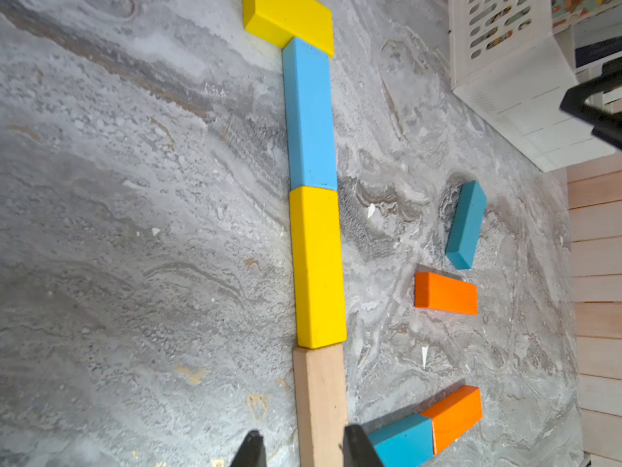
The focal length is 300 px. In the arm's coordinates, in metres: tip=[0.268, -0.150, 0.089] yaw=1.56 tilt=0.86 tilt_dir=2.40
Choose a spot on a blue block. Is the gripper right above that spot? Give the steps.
Blue block: pixel (305, 62)
Spot straight below the gripper: (215, 390)
Gap right in the picture ≈ 0.042 m
Gap up in the picture ≈ 0.177 m
Picture right, in the arm's axes = (cos(yaw), sin(yaw)) = (cos(1.56), sin(1.56)) = (0.011, 1.000)
Picture up, in the arm's axes = (-sin(yaw), cos(yaw)) = (-1.000, 0.011)
Move = gap right · picture right + gap up · picture up = 0.042 · (0.011, 1.000) + 0.177 · (-1.000, 0.011) = (-0.177, 0.044) m
Goal = tip + move = (0.268, -0.150) + (-0.177, 0.044) = (0.091, -0.106) m
Length of the move = √((-0.177)² + 0.044²) = 0.182 m
Lined up (within 0.02 m)? 0.182 ≥ 0.02, so no
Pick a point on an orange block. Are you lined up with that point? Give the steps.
Orange block: pixel (455, 413)
Spot straight below the gripper: (215, 390)
Gap right in the picture ≈ 0.216 m
Gap up in the picture ≈ -0.050 m
Picture right, in the arm's axes = (cos(yaw), sin(yaw)) = (cos(1.56), sin(1.56)) = (0.011, 1.000)
Picture up, in the arm's axes = (-sin(yaw), cos(yaw)) = (-1.000, 0.011)
Move = gap right · picture right + gap up · picture up = 0.216 · (0.011, 1.000) + (-0.050) · (-1.000, 0.011) = (0.052, 0.215) m
Goal = tip + move = (0.268, -0.150) + (0.052, 0.215) = (0.320, 0.065) m
Length of the move = √(0.052² + 0.215²) = 0.221 m
Lined up (within 0.02 m)? 0.221 ≥ 0.02, so no
